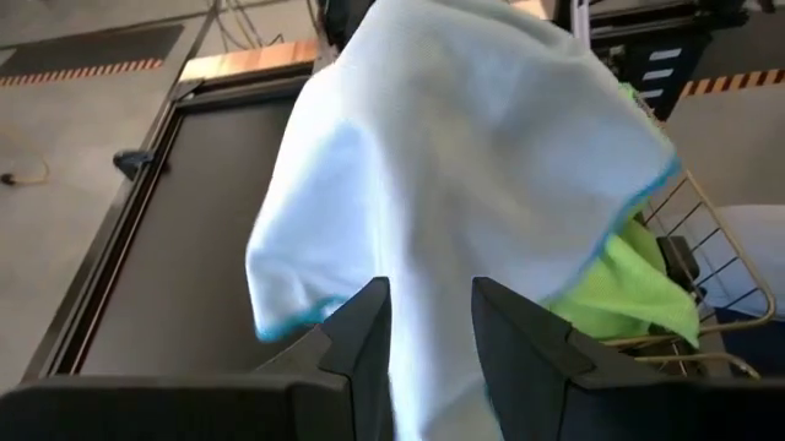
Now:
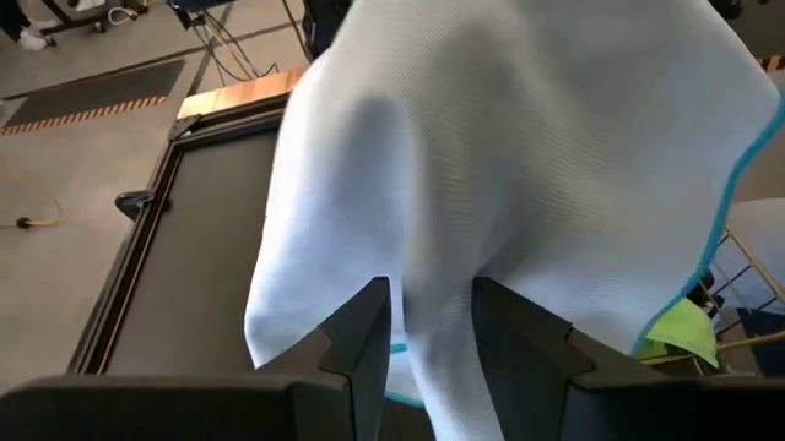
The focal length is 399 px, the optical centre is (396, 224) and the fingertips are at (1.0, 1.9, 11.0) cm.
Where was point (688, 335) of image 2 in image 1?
[675, 316]
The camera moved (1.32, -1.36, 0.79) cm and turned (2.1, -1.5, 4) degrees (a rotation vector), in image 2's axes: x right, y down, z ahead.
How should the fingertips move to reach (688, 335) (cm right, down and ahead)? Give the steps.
Same point in image 1: (675, 316)
Lens distortion: small
Corrected for the turn = (675, 316) rotated by (-2.1, 1.5, -4) degrees = (700, 313)
Disparity in y = 313 - 335 = -22 px
Pixels from centre = 313 - 224 = 89 px
Depth = (focal length * move down - pixels from centre * move ahead) / disparity = (399 * (-1.36) - 89 * 0.79) / (-22) = (-542.64 - 70.31) / (-22) = -612.95 / (-22) = 27.9 cm
Right of the camera: about 20.8 cm
Down from the camera: about 7.8 cm
Offset = (right, down, depth) - fingertips = (20.8, 7.8, 27.9) - (1.0, 1.9, 11.0) = (19.8, 5.9, 16.9) cm
Between the fingers? no
